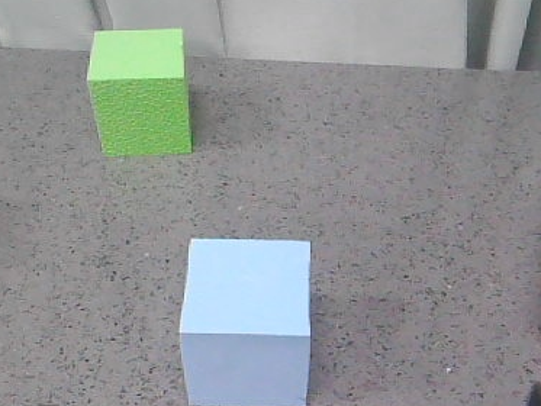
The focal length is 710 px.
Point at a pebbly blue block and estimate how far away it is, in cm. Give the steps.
Position in the image: (247, 293)
Edges: (245, 239), (245, 405)
Apparent size = 405 - 239 = 166 px
Actual size ≈ 8.3 cm
Distance = focal length × actual size / apparent size = 710 × 8.3 / 166 = 35.5 cm
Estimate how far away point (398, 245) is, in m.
0.44
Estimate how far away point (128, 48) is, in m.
0.48
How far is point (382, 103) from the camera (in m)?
0.55
